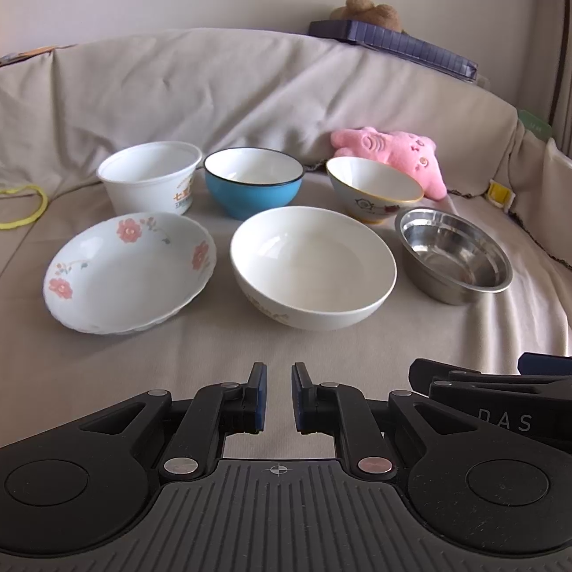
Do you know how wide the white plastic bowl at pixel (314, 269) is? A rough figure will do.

About 155mm.

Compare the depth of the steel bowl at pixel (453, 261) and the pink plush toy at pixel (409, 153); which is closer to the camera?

The steel bowl.

